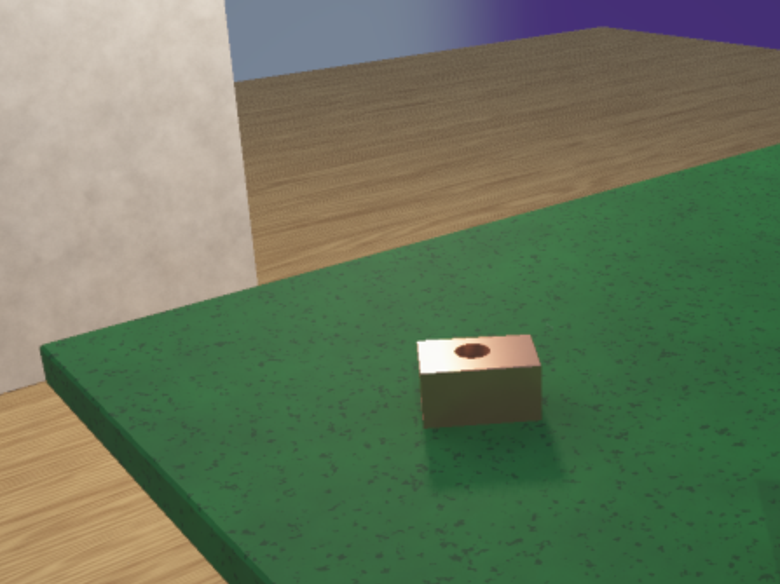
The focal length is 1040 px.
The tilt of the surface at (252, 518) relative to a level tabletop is 0°.
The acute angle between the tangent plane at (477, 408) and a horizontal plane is 90°.
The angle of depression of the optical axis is 22°.
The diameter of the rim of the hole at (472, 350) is 2.0 cm.
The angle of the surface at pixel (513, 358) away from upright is 89°.
